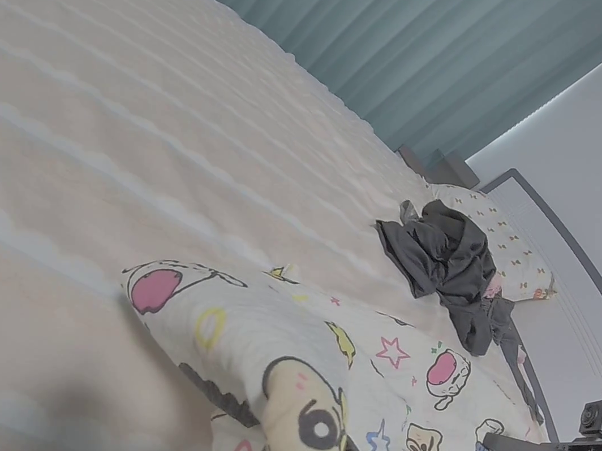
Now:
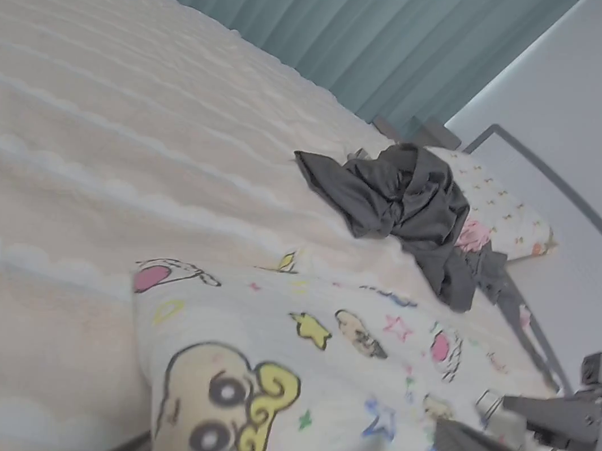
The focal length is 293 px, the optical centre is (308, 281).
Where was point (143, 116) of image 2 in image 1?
[278, 187]
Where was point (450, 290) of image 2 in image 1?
[473, 339]
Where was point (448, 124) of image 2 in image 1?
[469, 161]
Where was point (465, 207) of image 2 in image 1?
[492, 270]
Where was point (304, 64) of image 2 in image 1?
[344, 89]
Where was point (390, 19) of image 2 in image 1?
[432, 58]
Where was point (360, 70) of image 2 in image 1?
[396, 102]
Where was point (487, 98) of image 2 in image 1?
[510, 142]
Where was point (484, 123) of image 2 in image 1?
[503, 166]
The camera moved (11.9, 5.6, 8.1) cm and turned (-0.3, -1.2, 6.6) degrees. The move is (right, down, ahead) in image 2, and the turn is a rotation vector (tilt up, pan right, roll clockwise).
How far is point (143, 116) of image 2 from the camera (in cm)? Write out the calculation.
Same point in image 1: (278, 187)
Lens distortion: too large to triangulate
Estimated depth ≈ 23.6 cm
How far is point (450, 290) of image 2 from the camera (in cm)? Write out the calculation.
Same point in image 1: (473, 339)
Lens distortion: too large to triangulate
Estimated depth ≈ 41.0 cm
